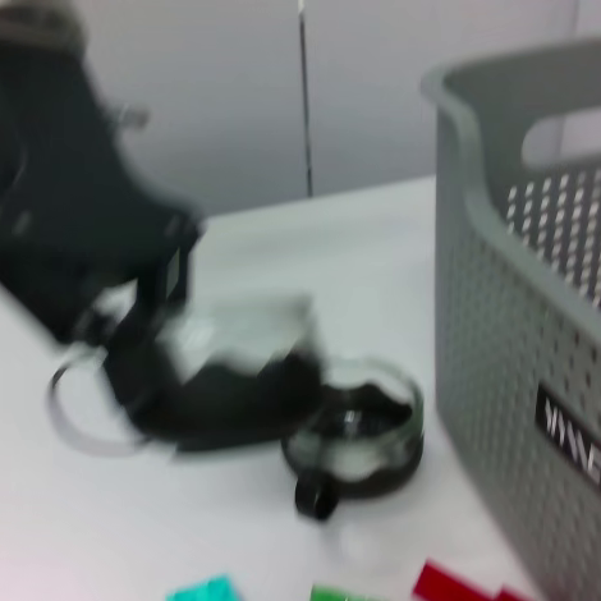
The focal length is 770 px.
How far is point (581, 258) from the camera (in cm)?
44.0
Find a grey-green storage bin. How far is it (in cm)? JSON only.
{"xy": [530, 258], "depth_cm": 27.6}
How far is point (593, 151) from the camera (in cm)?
40.7
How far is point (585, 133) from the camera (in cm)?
74.7
